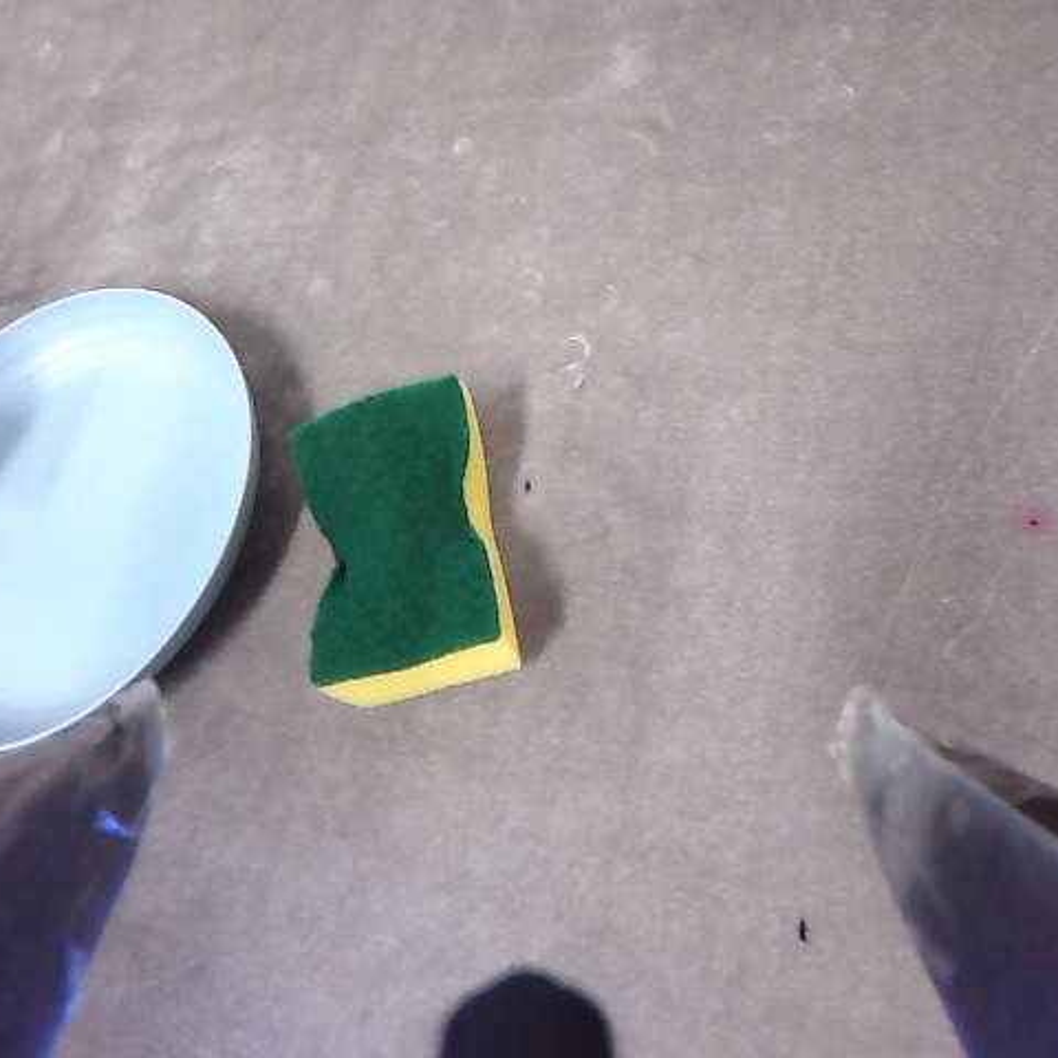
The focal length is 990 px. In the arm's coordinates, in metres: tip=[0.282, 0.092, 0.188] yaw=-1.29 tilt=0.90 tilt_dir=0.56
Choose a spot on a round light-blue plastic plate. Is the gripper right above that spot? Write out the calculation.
Round light-blue plastic plate: pixel (93, 441)
Going straight down, the gripper lands at: (712, 892)
Error right in the image ≈ -0.247 m
Error up in the image ≈ 0.191 m
Image right, in the arm's axes = (cos(yaw), sin(yaw)) = (cos(-1.29), sin(-1.29)) = (0.277, -0.961)
Image up, in the arm's axes = (-sin(yaw), cos(yaw)) = (0.961, 0.277)
Move = error right * image right + error up * image up = -0.247 * (0.277, -0.961) + 0.191 * (0.961, 0.277) = (0.115, 0.290) m
Goal = tip + move = (0.282, 0.092) + (0.115, 0.290) = (0.397, 0.382) m
Distance to move = sqrt(0.115^2 + 0.290^2) = 0.312 m
Lined up (within 0.02 m)? 0.312 >= 0.02, so no
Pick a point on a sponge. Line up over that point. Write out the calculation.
Sponge: pixel (413, 622)
Going straight down, the gripper lands at: (712, 892)
Error right in the image ≈ -0.081 m
Error up in the image ≈ 0.077 m
Image right, in the arm's axes = (cos(yaw), sin(yaw)) = (cos(-1.29), sin(-1.29)) = (0.277, -0.961)
Image up, in the arm's axes = (-sin(yaw), cos(yaw)) = (0.961, 0.277)
Move = error right * image right + error up * image up = -0.081 * (0.277, -0.961) + 0.077 * (0.961, 0.277) = (0.052, 0.099) m
Goal = tip + move = (0.282, 0.092) + (0.052, 0.099) = (0.334, 0.191) m
Distance to move = sqrt(0.052^2 + 0.099^2) = 0.112 m
Already lined up (within 0.02 m)? 0.112 >= 0.02, so no
